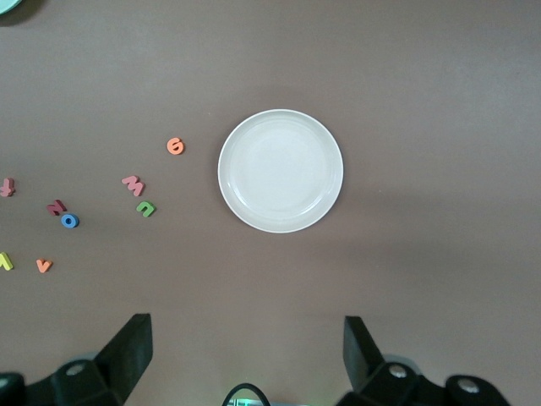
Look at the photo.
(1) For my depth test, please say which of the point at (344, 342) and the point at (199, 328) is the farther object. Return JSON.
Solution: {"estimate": "point at (199, 328)"}
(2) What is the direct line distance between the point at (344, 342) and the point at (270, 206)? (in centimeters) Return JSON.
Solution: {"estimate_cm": 41.2}
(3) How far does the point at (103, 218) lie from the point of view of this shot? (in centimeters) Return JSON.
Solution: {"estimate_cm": 57.1}
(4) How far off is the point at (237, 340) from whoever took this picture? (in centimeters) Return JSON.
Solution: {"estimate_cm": 63.4}
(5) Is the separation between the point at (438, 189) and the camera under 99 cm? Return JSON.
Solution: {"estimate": true}
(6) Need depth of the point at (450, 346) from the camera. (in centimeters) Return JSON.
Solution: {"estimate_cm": 63.0}
